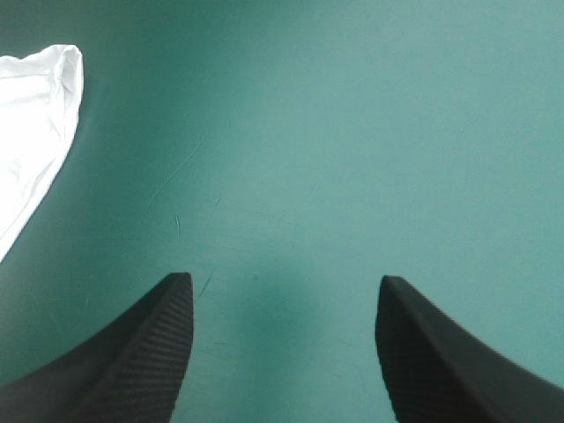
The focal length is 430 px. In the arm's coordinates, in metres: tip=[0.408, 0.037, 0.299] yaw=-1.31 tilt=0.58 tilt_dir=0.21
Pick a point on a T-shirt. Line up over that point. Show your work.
T-shirt: pixel (31, 115)
Going straight down, the gripper lands at: (270, 294)
Offset right in the image ≈ -0.195 m
Offset up in the image ≈ 0.136 m
Image right, in the arm's axes = (cos(yaw), sin(yaw)) = (cos(-1.31), sin(-1.31)) = (0.258, -0.966)
Image up, in the arm's axes = (-sin(yaw), cos(yaw)) = (0.966, 0.258)
Move = offset right × image right + offset up × image up = -0.195 × (0.258, -0.966) + 0.136 × (0.966, 0.258) = (0.081, 0.223) m
Goal = tip + move = (0.408, 0.037) + (0.081, 0.223) = (0.489, 0.260) m
Length of the move = √(0.081² + 0.223²) = 0.237 m
Already lined up (within 0.02 m)? 0.237 ≥ 0.02, so no
